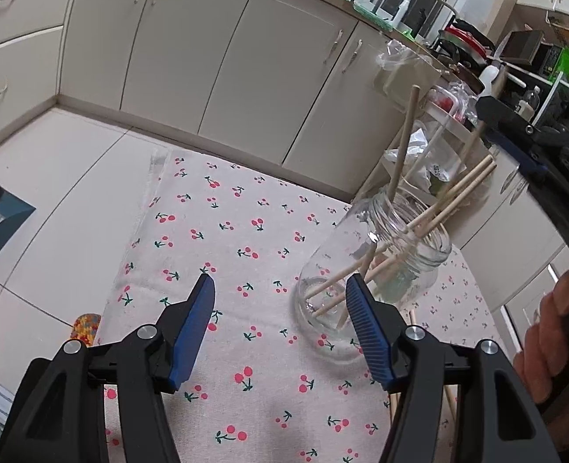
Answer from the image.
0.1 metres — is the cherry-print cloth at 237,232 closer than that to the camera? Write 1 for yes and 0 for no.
0
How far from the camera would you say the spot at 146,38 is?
It's roughly 0.734 metres from the lens.
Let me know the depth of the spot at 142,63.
0.805 metres or so.
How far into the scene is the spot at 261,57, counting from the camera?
0.819 metres from the camera.
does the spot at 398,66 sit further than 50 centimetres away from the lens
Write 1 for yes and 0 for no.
1
